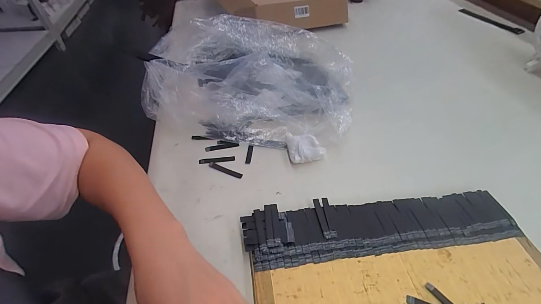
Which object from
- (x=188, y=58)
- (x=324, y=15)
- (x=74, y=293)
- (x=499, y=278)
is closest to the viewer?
(x=499, y=278)

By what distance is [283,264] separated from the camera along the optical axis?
31.6 cm

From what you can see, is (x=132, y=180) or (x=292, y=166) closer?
(x=132, y=180)

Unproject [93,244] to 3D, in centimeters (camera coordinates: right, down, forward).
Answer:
(-42.4, 22.1, 62.0)

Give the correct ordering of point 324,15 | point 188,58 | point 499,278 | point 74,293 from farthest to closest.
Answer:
1. point 324,15
2. point 188,58
3. point 74,293
4. point 499,278

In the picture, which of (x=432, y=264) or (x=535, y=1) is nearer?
(x=432, y=264)

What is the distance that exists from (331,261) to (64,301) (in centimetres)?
35.4

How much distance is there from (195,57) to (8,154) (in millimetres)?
418

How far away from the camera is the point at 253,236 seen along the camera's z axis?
0.33 metres

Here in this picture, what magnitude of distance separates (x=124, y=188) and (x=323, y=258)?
0.853ft

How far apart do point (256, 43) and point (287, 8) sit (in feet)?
0.95

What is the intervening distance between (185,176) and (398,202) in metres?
0.33

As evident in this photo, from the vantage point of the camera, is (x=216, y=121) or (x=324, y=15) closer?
(x=216, y=121)

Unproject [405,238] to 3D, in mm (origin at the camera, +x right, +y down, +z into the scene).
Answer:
(183, 116, 346)

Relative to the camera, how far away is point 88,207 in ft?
2.01

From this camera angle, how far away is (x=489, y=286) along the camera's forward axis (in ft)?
1.02

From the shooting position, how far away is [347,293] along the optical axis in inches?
11.78

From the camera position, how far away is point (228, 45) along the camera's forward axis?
590 mm

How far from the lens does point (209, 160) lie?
440 mm

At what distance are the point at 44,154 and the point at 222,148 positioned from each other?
24.2 centimetres

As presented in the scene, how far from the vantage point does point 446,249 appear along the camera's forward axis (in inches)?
13.43

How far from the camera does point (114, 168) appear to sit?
1.083ft

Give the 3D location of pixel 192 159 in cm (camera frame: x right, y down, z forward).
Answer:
(-13.5, 1.2, 44.4)
